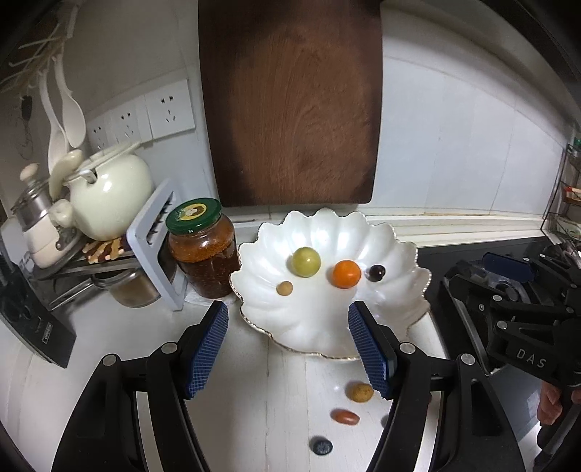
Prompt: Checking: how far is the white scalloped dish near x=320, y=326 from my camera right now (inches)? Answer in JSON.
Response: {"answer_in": 11.6}

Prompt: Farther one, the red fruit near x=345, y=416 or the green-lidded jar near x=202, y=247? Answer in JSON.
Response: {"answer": "green-lidded jar"}

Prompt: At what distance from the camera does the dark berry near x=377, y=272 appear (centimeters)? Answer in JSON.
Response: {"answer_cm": 33.9}

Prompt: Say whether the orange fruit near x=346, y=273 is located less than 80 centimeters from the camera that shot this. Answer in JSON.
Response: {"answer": true}

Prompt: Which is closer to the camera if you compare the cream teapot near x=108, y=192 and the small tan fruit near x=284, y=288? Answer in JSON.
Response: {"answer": "cream teapot"}

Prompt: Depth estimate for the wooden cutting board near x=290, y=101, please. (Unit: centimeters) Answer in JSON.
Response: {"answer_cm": 27.1}

